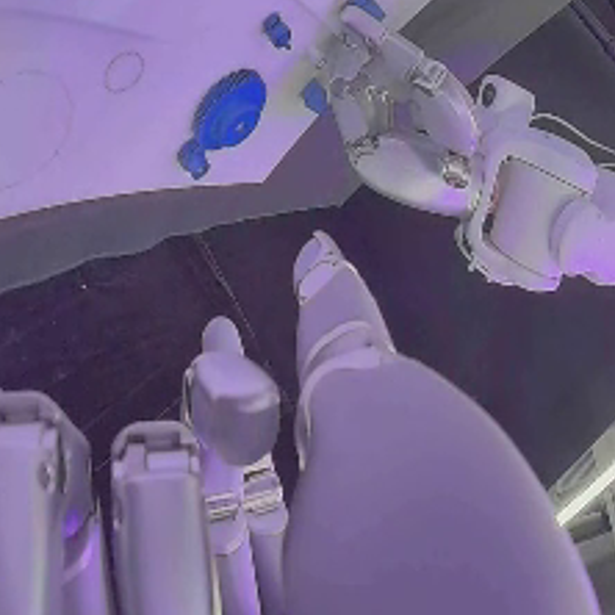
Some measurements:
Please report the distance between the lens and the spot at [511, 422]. 106 cm
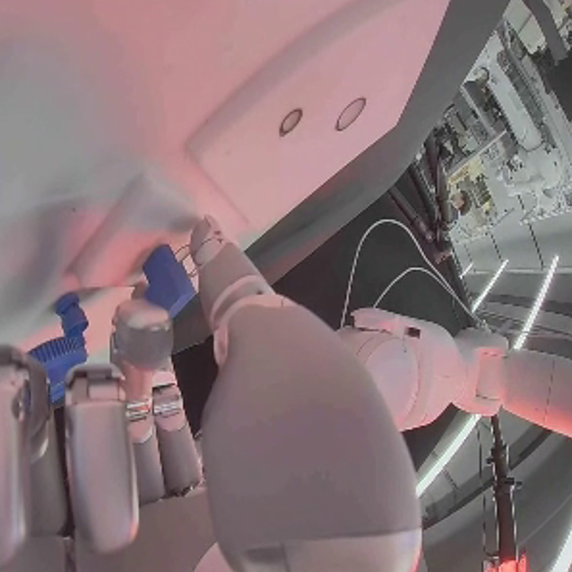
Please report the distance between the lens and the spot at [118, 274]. 11 cm
